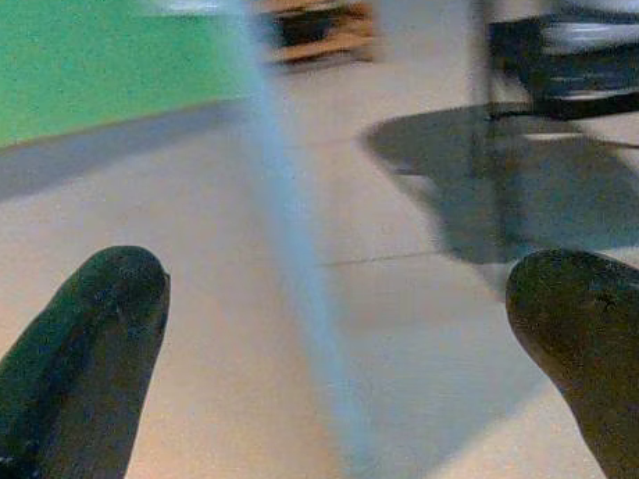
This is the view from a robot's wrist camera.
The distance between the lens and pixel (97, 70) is 12.6 inches.
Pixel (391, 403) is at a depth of 34.6 inches.
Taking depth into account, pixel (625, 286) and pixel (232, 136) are 11.9 inches apart.
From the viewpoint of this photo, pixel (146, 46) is 12.3 inches away.
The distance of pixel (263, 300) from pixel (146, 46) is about 8.7 inches.
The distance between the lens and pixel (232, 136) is 14.0 inches.
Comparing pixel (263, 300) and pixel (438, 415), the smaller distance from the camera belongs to pixel (263, 300).
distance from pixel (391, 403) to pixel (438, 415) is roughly 2.9 inches
